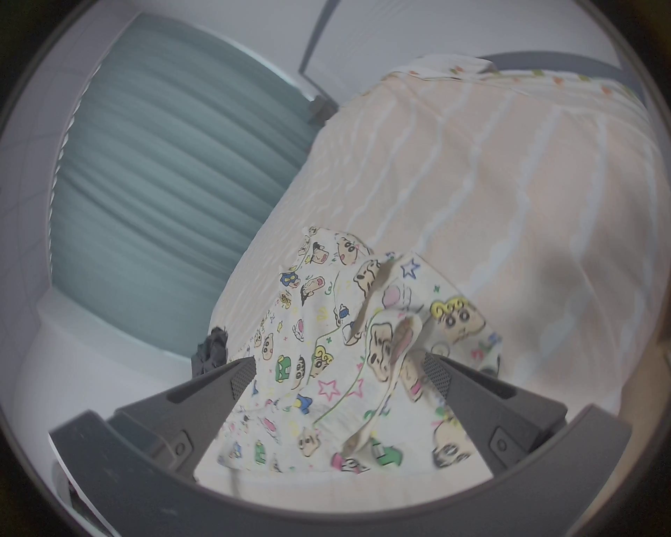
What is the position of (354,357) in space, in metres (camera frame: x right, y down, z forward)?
(0.020, 0.090, 0.173)

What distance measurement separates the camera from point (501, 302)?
0.109 meters

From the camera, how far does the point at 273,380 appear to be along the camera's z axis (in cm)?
29.5

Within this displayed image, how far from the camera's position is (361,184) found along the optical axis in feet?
1.099

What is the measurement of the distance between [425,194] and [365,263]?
0.121 meters

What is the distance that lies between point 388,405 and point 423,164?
0.955 ft

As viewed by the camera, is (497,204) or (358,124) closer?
(497,204)

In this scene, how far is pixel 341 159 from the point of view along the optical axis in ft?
1.396

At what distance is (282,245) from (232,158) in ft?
4.007

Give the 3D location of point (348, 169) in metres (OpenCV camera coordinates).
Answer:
(0.031, -0.232, 0.390)

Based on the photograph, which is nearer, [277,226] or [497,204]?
[497,204]

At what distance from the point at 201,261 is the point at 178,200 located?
24.07 inches

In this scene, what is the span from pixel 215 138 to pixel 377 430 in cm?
181.0

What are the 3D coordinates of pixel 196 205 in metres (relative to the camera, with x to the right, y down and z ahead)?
(-1.195, -0.544, 1.284)

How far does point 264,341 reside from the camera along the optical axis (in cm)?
38.9

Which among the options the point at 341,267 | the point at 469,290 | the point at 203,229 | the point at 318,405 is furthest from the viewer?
the point at 203,229

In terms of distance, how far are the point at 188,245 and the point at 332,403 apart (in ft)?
6.164

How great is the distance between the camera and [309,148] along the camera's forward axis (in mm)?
1381

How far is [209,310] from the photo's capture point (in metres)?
1.789

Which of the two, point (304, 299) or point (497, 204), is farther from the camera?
point (304, 299)

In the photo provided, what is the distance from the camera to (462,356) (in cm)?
11.1

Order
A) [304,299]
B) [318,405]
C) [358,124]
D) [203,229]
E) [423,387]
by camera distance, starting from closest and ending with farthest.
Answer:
[423,387]
[318,405]
[304,299]
[358,124]
[203,229]

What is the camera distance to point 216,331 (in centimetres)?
72.6
